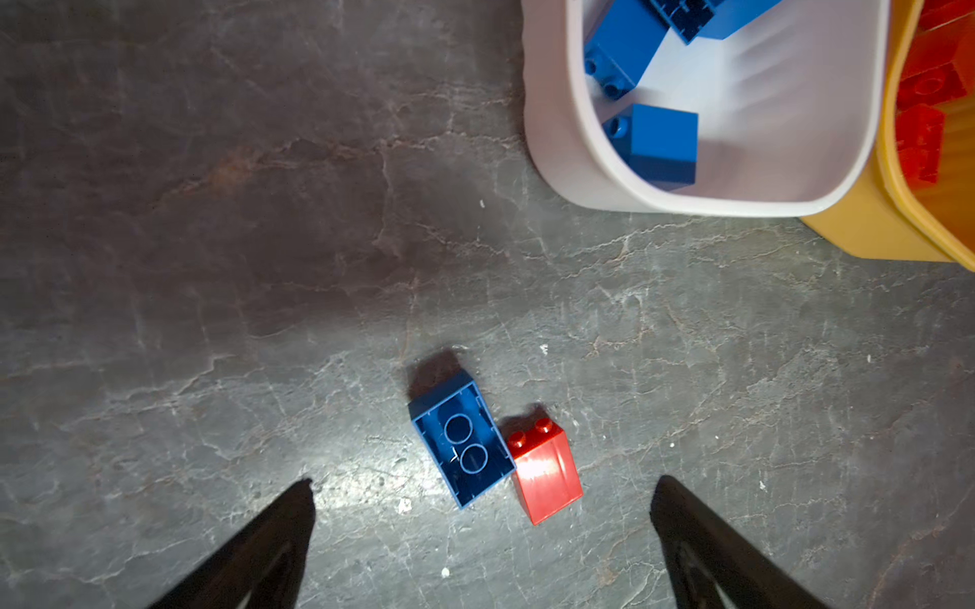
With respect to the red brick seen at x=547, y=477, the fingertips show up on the left side of the frame.
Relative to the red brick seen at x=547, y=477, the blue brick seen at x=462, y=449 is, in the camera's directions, 1.7 inches to the left, 0.8 inches up and 0.8 inches back.
